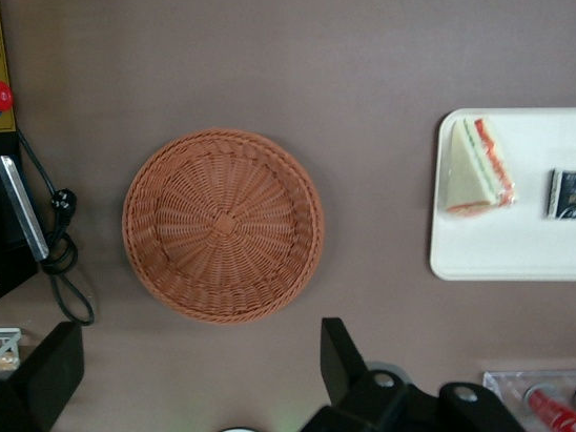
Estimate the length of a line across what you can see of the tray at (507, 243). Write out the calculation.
Physical size ≈ 27.0 cm
Edge pixels: (509, 108), (509, 280)
Apparent size = 280 − 108 = 172 px
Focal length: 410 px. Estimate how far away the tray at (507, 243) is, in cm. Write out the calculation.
Depth = focal length × physical size / apparent size = 410 × 27.0 / 172 = 64.4 cm
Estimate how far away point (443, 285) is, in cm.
65.4
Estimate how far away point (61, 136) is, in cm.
62.8
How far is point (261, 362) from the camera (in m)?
0.688
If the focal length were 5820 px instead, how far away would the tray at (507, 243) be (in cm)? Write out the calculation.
Depth = focal length × physical size / apparent size = 5820 × 27.0 / 172 = 913.6 cm
